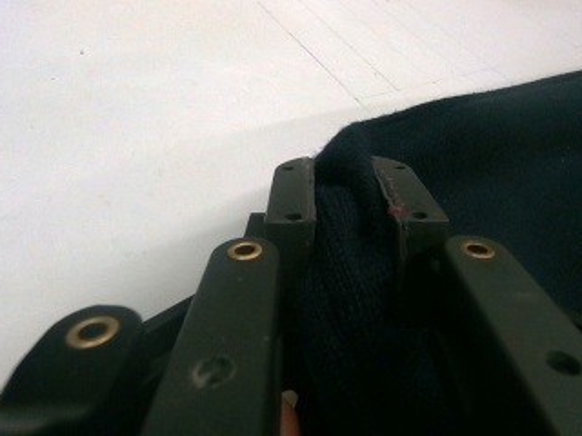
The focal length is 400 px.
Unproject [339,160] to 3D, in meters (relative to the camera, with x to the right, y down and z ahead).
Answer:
(0.015, -0.017, 0.117)

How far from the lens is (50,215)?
0.13 metres

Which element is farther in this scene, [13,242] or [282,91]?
[282,91]

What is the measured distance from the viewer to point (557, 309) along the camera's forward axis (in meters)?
0.06

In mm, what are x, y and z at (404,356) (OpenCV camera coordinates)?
(26, 31, 87)

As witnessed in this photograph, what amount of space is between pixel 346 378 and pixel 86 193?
0.338 ft

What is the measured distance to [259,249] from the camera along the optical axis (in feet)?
0.26

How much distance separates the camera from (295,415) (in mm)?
87

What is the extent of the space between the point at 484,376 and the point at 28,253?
12.1 cm

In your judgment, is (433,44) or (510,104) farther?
(433,44)

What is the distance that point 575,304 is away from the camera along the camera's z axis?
0.439ft

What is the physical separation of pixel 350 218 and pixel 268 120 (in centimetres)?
8.9

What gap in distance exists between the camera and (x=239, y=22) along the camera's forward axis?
0.23 m

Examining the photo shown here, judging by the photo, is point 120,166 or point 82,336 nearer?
point 82,336

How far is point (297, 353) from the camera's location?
3.31 inches

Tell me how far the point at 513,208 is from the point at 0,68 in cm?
21.6

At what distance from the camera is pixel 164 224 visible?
131 millimetres

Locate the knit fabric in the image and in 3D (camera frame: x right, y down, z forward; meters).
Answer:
[551,164], at (0.121, -0.025, 0.174)
